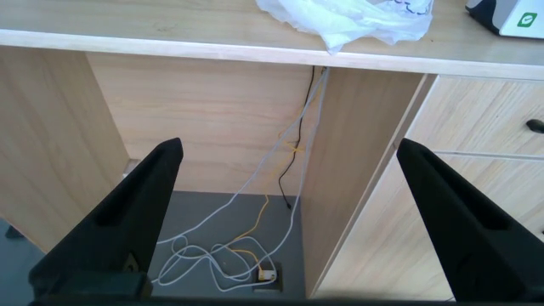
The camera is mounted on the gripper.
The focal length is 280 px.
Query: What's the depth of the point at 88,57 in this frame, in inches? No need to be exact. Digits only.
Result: 35
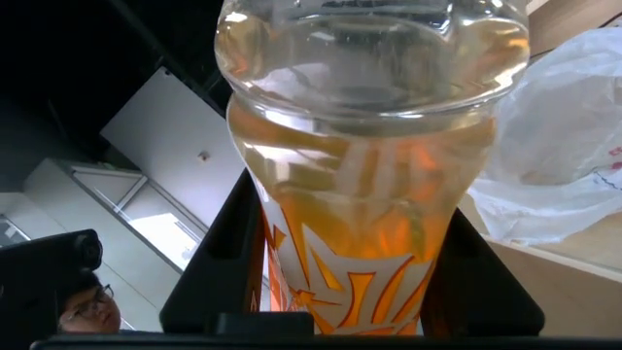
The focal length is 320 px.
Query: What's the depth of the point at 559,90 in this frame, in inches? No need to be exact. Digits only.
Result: 20
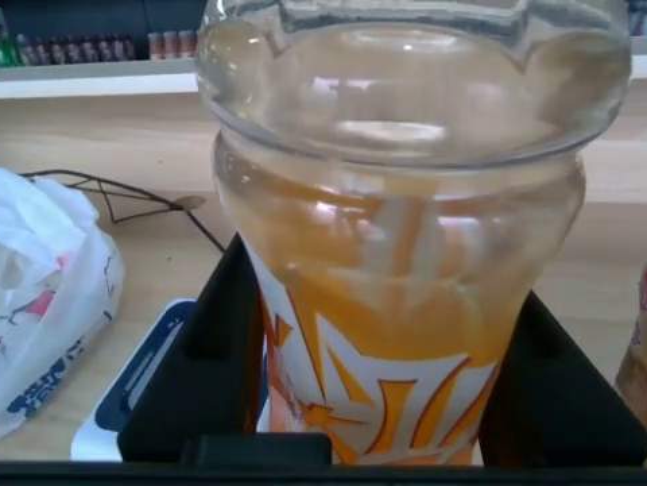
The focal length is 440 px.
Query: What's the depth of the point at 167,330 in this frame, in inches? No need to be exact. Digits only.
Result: 11
